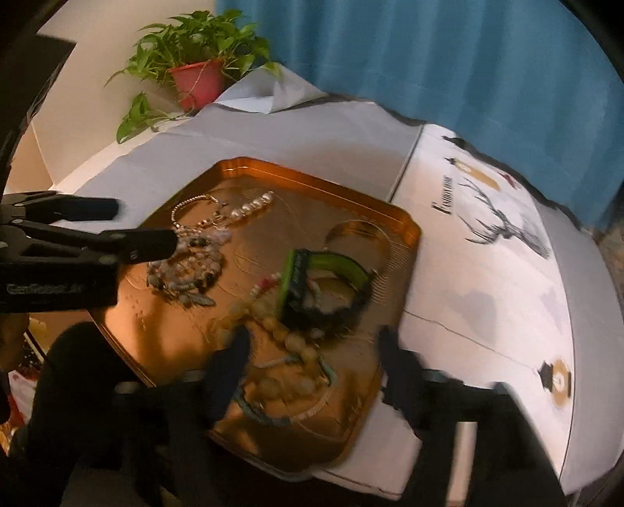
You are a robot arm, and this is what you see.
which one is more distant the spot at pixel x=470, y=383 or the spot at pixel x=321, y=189 The spot at pixel x=321, y=189.
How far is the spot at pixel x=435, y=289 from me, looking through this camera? 19.6 centimetres.
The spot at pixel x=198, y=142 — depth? 35.8 centimetres.
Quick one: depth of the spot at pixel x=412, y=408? 6.5 centimetres.
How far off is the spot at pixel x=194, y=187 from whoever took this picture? 24.7 centimetres.
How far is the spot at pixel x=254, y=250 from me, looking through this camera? 20.9 centimetres.
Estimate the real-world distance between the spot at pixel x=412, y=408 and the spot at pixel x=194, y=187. 28.7 centimetres.
